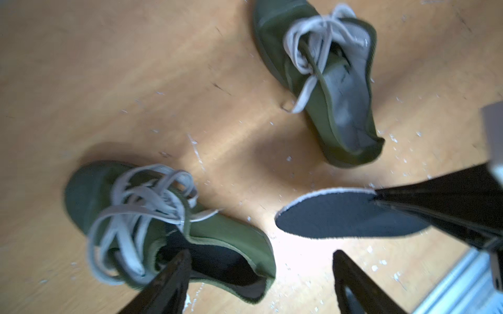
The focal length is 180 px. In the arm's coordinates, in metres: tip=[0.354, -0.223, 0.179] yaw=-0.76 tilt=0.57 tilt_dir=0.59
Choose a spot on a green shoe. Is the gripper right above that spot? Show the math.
Green shoe: pixel (142, 223)
Spot straight below the gripper: (239, 204)
Gap right in the picture ≈ -0.089 m
Gap up in the picture ≈ 0.002 m
Picture right, in the arm's axes = (cos(yaw), sin(yaw)) = (cos(-0.76), sin(-0.76)) = (0.725, -0.689)
Picture up, in the arm's axes = (-sin(yaw), cos(yaw)) = (0.689, 0.725)
Move = gap right · picture right + gap up · picture up = -0.089 · (0.725, -0.689) + 0.002 · (0.689, 0.725) = (-0.063, 0.063) m
Goal = tip + move = (0.354, -0.223) + (-0.063, 0.063) = (0.291, -0.160) m
Length of the move = √((-0.063)² + 0.063²) = 0.089 m
Lined up (within 0.02 m)? 0.089 ≥ 0.02, so no
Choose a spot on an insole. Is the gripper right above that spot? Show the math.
Insole: pixel (348, 209)
Spot straight below the gripper: (239, 204)
Gap right in the picture ≈ 0.099 m
Gap up in the picture ≈ 0.010 m (measured parallel to the ground, though from here the point appears below the landing spot)
Picture right, in the arm's axes = (cos(yaw), sin(yaw)) = (cos(-0.76), sin(-0.76)) = (0.725, -0.689)
Picture up, in the arm's axes = (-sin(yaw), cos(yaw)) = (0.689, 0.725)
Move = gap right · picture right + gap up · picture up = 0.099 · (0.725, -0.689) + 0.010 · (0.689, 0.725) = (0.079, -0.061) m
Goal = tip + move = (0.354, -0.223) + (0.079, -0.061) = (0.433, -0.284) m
Length of the move = √(0.079² + (-0.061)²) = 0.100 m
Lined up (within 0.02 m)? 0.100 ≥ 0.02, so no
